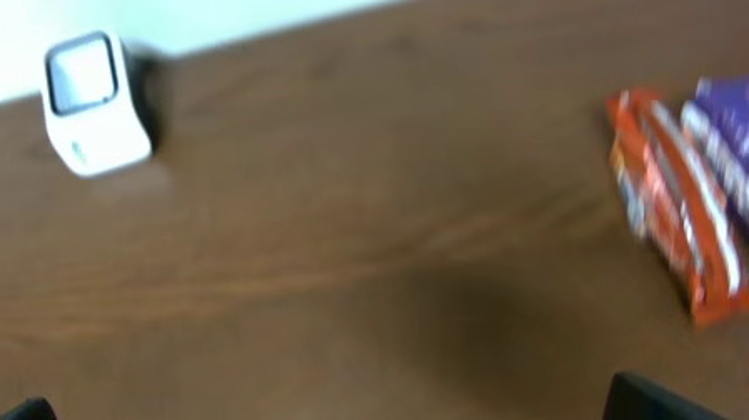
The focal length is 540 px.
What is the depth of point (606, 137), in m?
0.447
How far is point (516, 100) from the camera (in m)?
0.490
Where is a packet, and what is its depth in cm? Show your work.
Location: (673, 195)
Edges: (639, 90), (712, 322)
Size in the image = √((712 - 639)² + (322 - 90)²) = 243 px
Physical size ≈ 17.1 cm
Distance from the camera = focal length × physical size / size in the image = 540 × 17.1 / 243 = 38.0 cm
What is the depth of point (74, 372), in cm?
43.5
